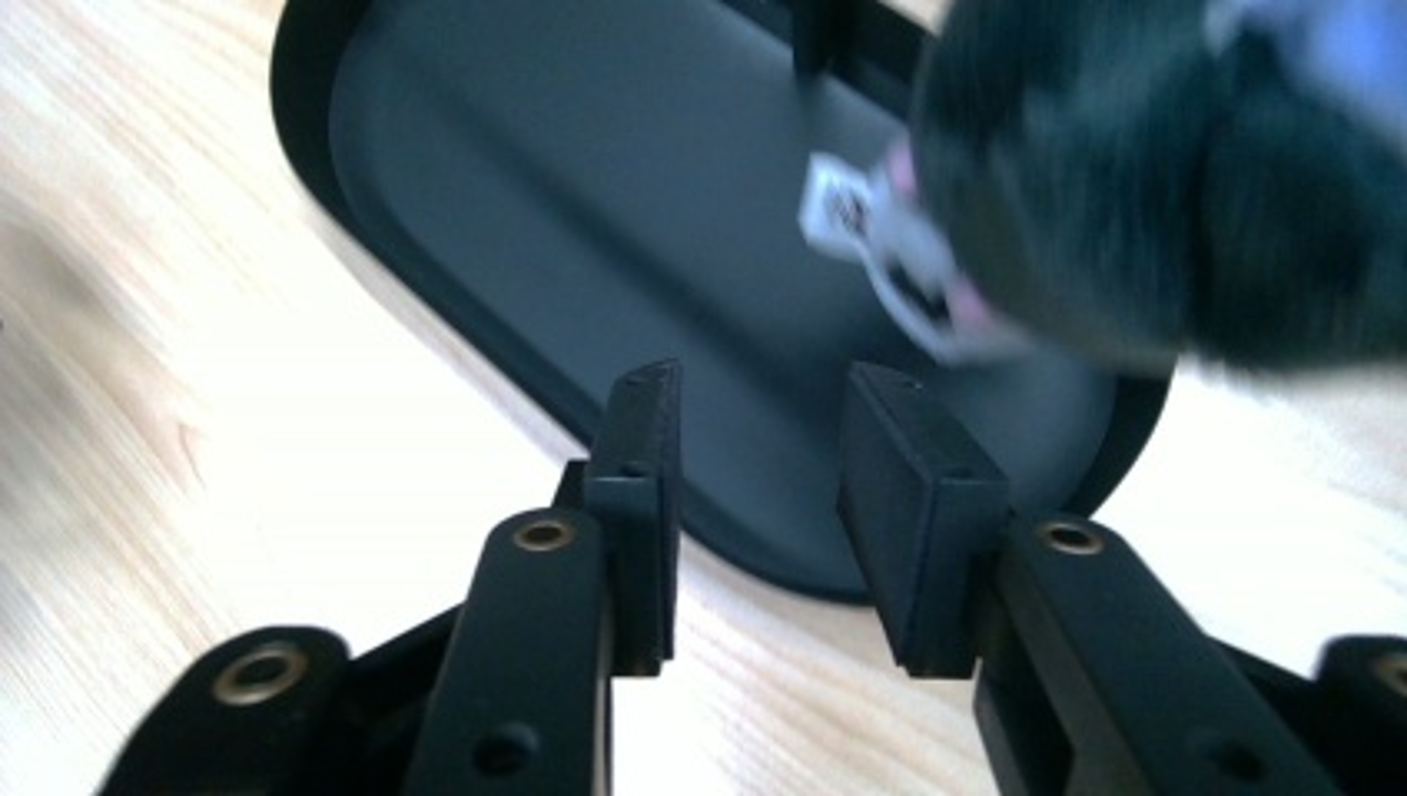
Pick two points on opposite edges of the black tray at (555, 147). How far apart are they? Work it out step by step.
Physical size ~ 15.3 cm
Opposite edges: (551, 414), (867, 60)
Size in the image = sqrt((867 - 551)**2 + (414 - 60)**2) = 475 px
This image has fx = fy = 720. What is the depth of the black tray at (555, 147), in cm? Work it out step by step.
Distance from the camera = focal length * physical size / size in the image = 720 * 15.3 / 475 = 23.2 cm
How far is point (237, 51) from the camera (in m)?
0.273
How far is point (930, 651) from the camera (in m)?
0.081
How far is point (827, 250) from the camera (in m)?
0.225
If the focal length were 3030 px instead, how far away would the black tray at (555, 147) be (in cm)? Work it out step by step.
Distance from the camera = focal length * physical size / size in the image = 3030 * 15.3 / 475 = 97.6 cm
